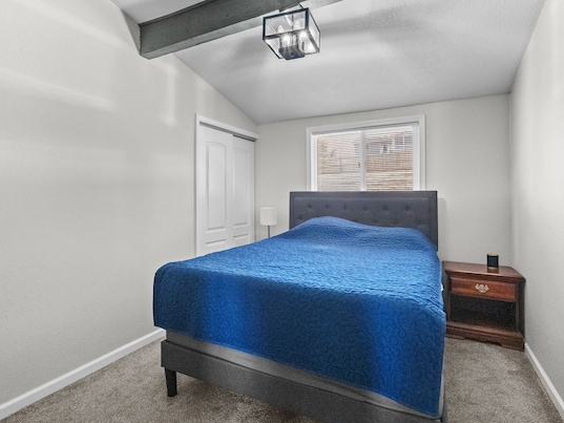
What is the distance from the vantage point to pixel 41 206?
6.25ft

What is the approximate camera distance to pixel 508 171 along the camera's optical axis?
9.87 ft

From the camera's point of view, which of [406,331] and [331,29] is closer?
[406,331]

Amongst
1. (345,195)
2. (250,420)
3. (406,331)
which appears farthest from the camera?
(345,195)

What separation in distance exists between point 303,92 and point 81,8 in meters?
2.05

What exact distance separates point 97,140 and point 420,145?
3029 mm

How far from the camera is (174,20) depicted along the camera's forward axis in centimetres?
242

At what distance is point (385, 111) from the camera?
3.51 metres

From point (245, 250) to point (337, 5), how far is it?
6.20ft

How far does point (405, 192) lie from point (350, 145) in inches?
34.5

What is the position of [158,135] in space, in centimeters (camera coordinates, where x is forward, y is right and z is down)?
(274, -111, -68)

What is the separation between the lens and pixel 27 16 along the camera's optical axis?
182 centimetres

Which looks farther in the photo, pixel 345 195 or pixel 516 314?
pixel 345 195

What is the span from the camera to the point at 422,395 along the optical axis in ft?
3.83

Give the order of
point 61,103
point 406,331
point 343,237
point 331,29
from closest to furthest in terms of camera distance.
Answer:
point 406,331 → point 61,103 → point 331,29 → point 343,237

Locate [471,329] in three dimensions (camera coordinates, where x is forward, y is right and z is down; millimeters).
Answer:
(2669, 1565, 976)

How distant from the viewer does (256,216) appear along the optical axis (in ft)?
13.8

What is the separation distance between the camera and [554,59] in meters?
1.81

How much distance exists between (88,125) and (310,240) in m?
2.04

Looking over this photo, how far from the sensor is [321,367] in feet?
4.47

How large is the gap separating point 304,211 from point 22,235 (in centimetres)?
269

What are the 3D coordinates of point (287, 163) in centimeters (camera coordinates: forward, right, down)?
(402, 6, -63)
